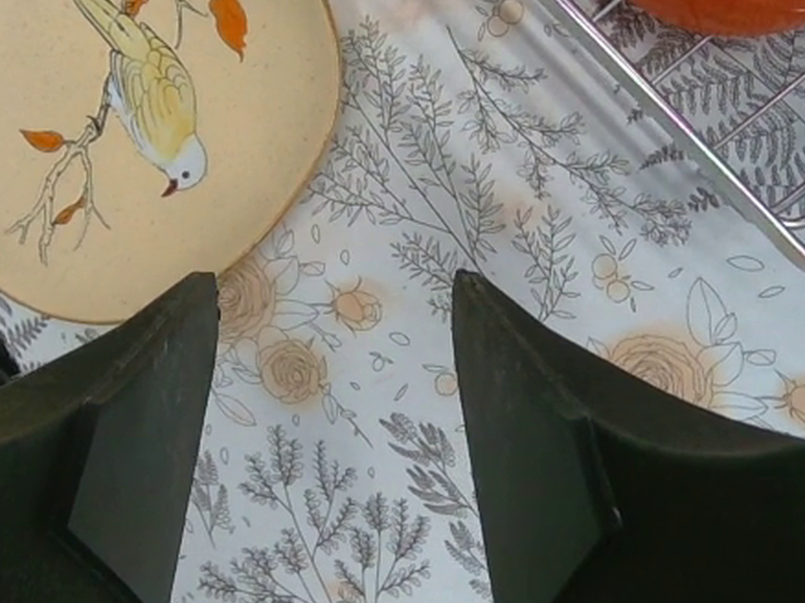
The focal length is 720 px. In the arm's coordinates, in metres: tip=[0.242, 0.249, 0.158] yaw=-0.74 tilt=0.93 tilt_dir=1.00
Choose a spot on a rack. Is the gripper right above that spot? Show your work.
Rack: at (804, 124)
Where the gripper would land: (418, 255)
Gap right in the picture ≈ 0.142 m
Gap up in the picture ≈ 0.048 m
Picture right, in the arm's axes = (cos(yaw), sin(yaw)) = (cos(-0.74), sin(-0.74)) = (0.738, -0.674)
Picture up, in the arm's axes = (-sin(yaw), cos(yaw)) = (0.674, 0.738)
Move = gap right · picture right + gap up · picture up = 0.142 · (0.738, -0.674) + 0.048 · (0.674, 0.738) = (0.137, -0.060) m
Goal = tip + move = (0.242, 0.249) + (0.137, -0.060) = (0.379, 0.189) m
Length of the move = √(0.137² + (-0.060)²) = 0.150 m
Lined up (within 0.02 m)? 0.150 ≥ 0.02, so no
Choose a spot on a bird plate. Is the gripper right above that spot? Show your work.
Bird plate: at (116, 54)
Where the gripper would land: (418, 255)
Gap right in the picture ≈ -0.128 m
Gap up in the picture ≈ 0.086 m
Picture right, in the arm's axes = (cos(yaw), sin(yaw)) = (cos(-0.74), sin(-0.74)) = (0.738, -0.674)
Picture up, in the arm's axes = (-sin(yaw), cos(yaw)) = (0.674, 0.738)
Move = gap right · picture right + gap up · picture up = -0.128 · (0.738, -0.674) + 0.086 · (0.674, 0.738) = (-0.037, 0.150) m
Goal = tip + move = (0.242, 0.249) + (-0.037, 0.150) = (0.205, 0.399) m
Length of the move = √((-0.037)² + 0.150²) = 0.154 m
Lined up (within 0.02 m)? 0.154 ≥ 0.02, so no
